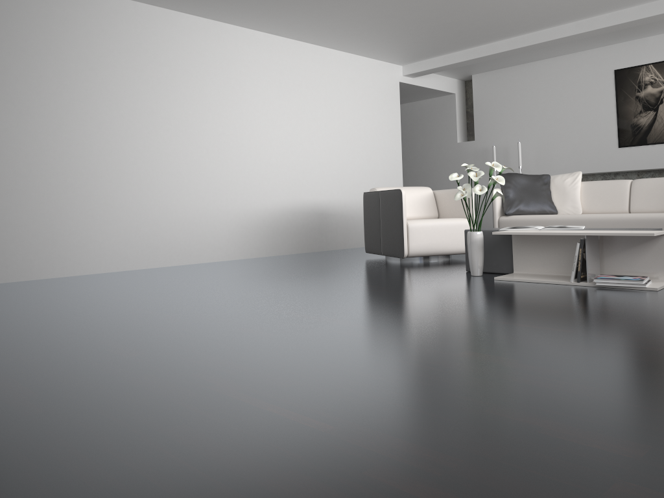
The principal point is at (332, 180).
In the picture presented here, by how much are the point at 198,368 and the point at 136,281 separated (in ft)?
8.72

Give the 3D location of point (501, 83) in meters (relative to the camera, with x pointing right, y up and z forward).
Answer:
(2.51, 1.44, 8.45)

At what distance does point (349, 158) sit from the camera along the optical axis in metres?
7.25

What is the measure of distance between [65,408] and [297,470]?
75 cm

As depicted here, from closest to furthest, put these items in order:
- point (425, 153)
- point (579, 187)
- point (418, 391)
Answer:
1. point (418, 391)
2. point (579, 187)
3. point (425, 153)

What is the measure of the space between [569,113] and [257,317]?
6.35 m

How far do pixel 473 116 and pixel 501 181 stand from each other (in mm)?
5552

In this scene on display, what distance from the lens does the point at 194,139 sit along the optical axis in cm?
571

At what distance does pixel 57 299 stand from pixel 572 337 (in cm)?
292

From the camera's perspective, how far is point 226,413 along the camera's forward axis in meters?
1.42

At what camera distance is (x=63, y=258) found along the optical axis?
4776 millimetres

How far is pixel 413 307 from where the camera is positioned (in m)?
2.85

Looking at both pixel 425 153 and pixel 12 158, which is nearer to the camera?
pixel 12 158

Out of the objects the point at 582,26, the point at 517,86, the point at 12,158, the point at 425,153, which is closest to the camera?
the point at 12,158

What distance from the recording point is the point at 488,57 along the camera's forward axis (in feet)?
23.7

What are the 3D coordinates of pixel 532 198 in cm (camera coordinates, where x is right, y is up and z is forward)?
(202, -18, 575)

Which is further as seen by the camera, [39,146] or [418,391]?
[39,146]

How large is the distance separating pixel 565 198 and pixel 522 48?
2088 millimetres

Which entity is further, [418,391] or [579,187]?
[579,187]

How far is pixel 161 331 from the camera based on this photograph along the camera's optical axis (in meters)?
2.43

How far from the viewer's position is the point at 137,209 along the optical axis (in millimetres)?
5249

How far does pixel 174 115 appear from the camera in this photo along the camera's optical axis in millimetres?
5562

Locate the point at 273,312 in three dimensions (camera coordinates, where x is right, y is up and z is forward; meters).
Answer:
(-0.29, -0.65, 2.80)
